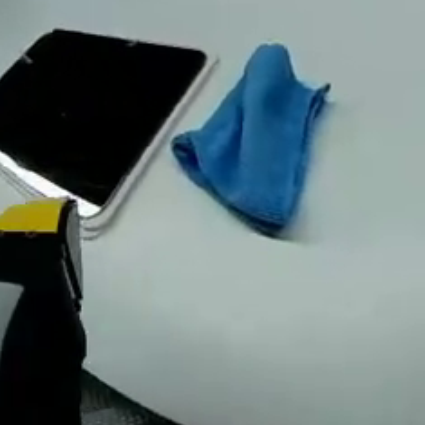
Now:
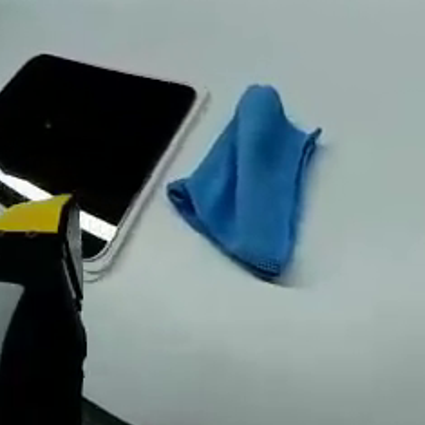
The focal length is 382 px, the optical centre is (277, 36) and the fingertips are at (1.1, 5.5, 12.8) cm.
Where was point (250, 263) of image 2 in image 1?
[253, 215]
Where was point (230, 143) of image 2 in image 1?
[238, 99]
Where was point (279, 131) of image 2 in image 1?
[287, 85]
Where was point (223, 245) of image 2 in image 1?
[226, 198]
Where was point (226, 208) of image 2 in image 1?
[231, 159]
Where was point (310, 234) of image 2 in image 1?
[316, 187]
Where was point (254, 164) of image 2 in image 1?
[260, 116]
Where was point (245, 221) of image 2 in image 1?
[249, 171]
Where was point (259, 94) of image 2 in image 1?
[269, 52]
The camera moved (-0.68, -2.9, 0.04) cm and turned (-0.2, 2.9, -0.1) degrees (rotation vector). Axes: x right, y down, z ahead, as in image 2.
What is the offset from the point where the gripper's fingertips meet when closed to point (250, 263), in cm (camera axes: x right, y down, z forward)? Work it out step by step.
Match in image 1: (253, 215)
Lens distortion: too large to triangulate
Depth ≈ 16.9 cm
Right of the camera ≈ -1.4 cm
Down from the camera ≈ 11.5 cm
Offset = (right, down, depth) - fingertips = (-1.4, 11.5, 16.9) - (1.1, 5.5, 12.8) = (-2.5, 6.0, 4.1) cm
Between the fingers? no
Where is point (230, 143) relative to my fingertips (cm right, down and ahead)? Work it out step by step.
Match in image 1: (238, 99)
Lens distortion: too large to triangulate
Depth ≈ 23.3 cm
Right of the camera ≈ -2.9 cm
Down from the camera ≈ 6.8 cm
Offset = (right, down, depth) - fingertips = (-2.9, 6.8, 23.3) - (1.1, 5.5, 12.8) = (-4.0, 1.3, 10.5) cm
Between the fingers? no
